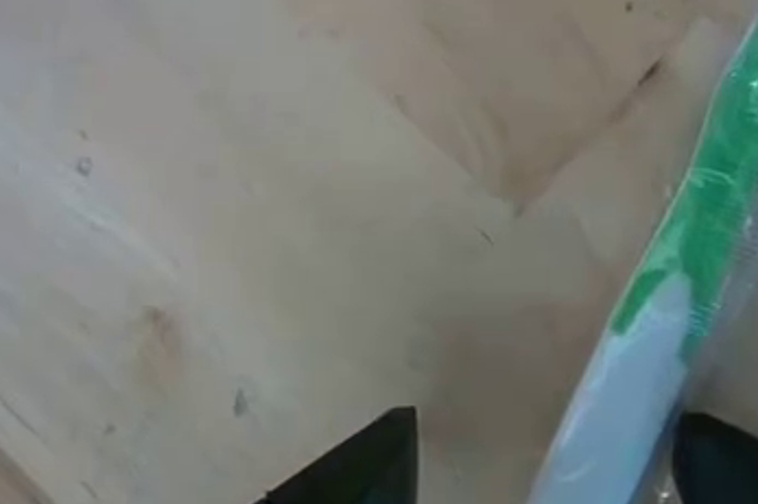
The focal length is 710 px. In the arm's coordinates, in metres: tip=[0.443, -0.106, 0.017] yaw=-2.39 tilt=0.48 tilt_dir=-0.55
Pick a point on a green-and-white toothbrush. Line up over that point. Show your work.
Green-and-white toothbrush: at (700, 245)
Where the gripper would land: (552, 439)
Offset right in the image ≈ 0.022 m
Offset up in the image ≈ 0.028 m
Image right, in the arm's axes = (cos(yaw), sin(yaw)) = (cos(-2.39), sin(-2.39)) = (-0.731, -0.683)
Image up, in the arm's axes = (-sin(yaw), cos(yaw)) = (0.683, -0.731)
Move = offset right × image right + offset up × image up = 0.022 × (-0.731, -0.683) + 0.028 × (0.683, -0.731) = (0.003, -0.035) m
Goal = tip + move = (0.443, -0.106) + (0.003, -0.035) = (0.446, -0.141) m
Distance to move = √(0.003² + (-0.035)²) = 0.035 m
Lined up before moving (within 0.02 m)? 0.035 ≥ 0.02, so no
